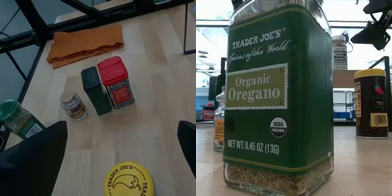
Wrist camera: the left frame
Estimate the straight-line distance from the gripper tips to the yellow-lidded jar seen at (129,179).
Answer: Measured from the fingertips, the yellow-lidded jar seen at (129,179) is 84 millimetres away.
